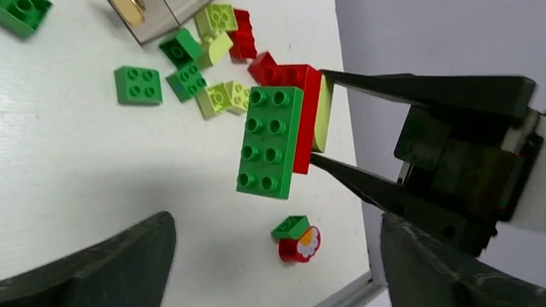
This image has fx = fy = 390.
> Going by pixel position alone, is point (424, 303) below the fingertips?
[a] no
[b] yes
b
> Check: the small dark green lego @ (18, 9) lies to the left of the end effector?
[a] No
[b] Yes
b
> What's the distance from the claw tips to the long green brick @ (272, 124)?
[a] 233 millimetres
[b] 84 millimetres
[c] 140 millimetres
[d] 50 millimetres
b
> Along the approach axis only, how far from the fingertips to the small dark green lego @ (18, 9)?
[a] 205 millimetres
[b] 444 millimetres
a
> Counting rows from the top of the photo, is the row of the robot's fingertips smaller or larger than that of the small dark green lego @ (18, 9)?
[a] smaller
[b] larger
b
